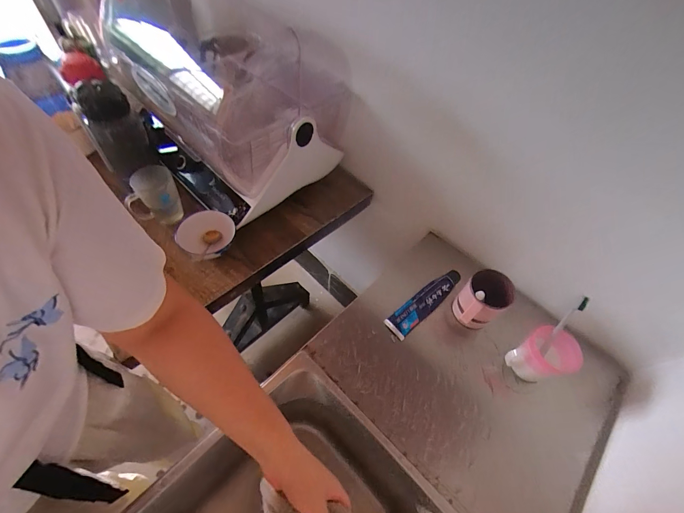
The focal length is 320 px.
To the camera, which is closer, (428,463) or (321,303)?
(428,463)

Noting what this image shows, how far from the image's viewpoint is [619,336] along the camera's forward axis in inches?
25.63

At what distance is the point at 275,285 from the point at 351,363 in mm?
772

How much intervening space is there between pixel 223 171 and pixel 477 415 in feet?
2.33

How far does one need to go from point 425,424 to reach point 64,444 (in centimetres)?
52.3

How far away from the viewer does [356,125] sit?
2.806 feet

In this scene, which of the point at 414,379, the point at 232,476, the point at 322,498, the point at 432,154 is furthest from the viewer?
the point at 432,154

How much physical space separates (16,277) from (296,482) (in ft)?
1.08

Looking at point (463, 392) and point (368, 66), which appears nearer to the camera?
point (463, 392)

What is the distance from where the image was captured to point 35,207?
19.2 centimetres

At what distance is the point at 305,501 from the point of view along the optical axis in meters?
0.36

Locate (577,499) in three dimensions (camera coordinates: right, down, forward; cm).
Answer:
(37.1, 38.3, 49.7)

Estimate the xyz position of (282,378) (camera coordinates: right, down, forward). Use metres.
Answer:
(-0.107, 0.220, 0.570)

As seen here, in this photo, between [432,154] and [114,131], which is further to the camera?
[432,154]

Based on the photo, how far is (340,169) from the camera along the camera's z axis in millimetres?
918

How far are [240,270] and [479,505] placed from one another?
1.971 ft

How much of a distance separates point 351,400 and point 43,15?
2.70 meters

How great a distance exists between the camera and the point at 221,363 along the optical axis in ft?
1.21

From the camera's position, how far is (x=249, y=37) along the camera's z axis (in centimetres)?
87.9

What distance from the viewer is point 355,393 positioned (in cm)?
55.7

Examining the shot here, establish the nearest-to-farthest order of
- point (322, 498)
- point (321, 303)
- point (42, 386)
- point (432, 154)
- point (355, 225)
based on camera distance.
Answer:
point (42, 386) → point (322, 498) → point (432, 154) → point (355, 225) → point (321, 303)

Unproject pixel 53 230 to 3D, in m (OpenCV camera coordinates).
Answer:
(-0.186, -0.017, 0.203)

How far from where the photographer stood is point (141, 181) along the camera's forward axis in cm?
68.3
